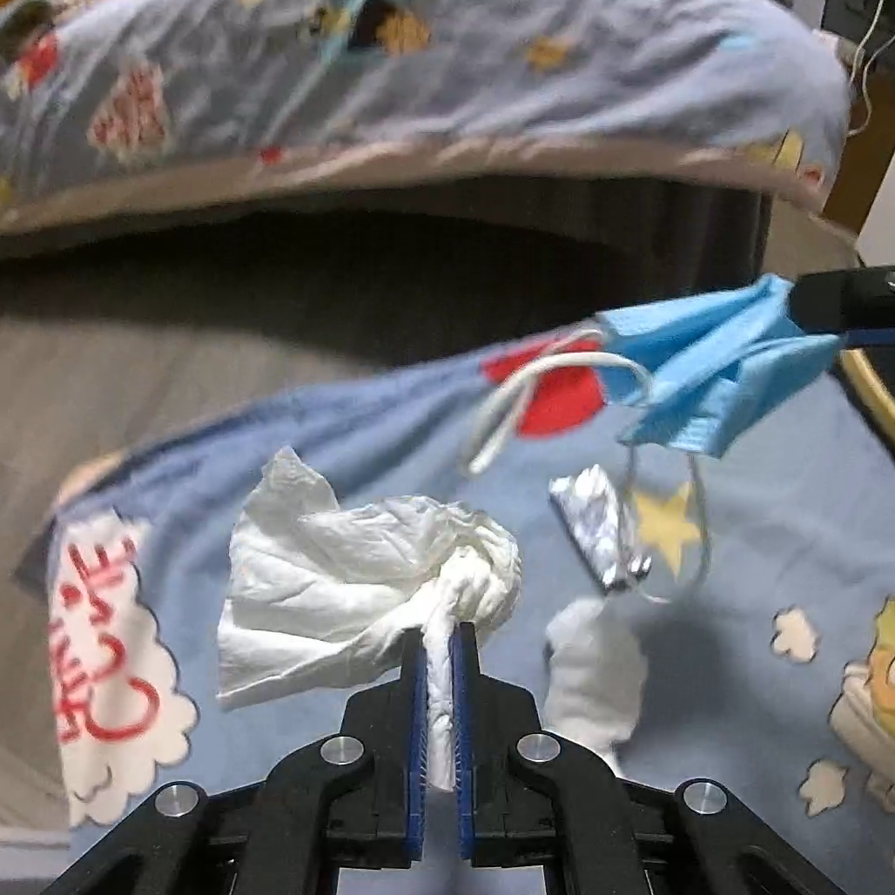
Which one is closer to the lens, the crinkled foil wrapper seen at (589,506) or the blue cartoon-print quilt seen at (290,65), in this image? -> the crinkled foil wrapper
How far off is the white tissue seen at (328,584) from whoever took this picture (centimeters)? -> 12.4 cm
What's your best estimate of how long the crinkled foil wrapper seen at (589,506) is (centimeters)? -> 6.1 cm
